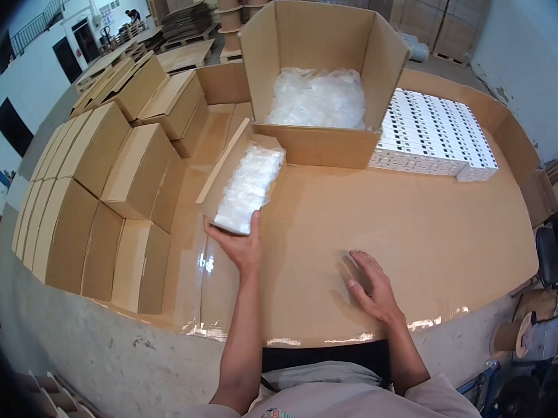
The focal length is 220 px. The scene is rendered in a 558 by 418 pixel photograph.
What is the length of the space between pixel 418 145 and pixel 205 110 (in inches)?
27.06

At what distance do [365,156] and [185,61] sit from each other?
274.2 cm

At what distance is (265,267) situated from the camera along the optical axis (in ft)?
1.512

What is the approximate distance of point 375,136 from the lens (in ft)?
1.454

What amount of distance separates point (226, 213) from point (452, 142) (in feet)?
2.289

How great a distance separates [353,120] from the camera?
0.569m

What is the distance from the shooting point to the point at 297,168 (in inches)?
22.04

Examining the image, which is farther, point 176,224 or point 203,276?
point 176,224

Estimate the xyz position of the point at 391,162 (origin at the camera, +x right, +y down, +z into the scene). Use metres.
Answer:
(0.317, -0.127, 0.533)

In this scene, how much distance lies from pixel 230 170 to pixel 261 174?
0.222ft

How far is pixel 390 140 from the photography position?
1.636 ft

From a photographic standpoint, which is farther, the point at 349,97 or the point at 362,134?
the point at 349,97

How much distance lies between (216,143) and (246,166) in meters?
0.238

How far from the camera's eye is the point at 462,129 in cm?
51.5

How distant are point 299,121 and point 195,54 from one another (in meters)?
2.471

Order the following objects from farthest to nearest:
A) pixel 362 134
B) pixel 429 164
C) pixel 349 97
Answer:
pixel 349 97 → pixel 429 164 → pixel 362 134

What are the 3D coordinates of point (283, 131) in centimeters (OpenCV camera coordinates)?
(0.8, -17.2, 45.7)

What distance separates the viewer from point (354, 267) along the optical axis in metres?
0.456

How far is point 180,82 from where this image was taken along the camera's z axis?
47.4cm

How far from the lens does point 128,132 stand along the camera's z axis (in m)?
0.415

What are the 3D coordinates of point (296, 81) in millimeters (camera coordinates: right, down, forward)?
(48, -382, 562)

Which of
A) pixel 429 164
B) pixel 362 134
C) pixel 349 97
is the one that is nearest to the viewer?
pixel 362 134
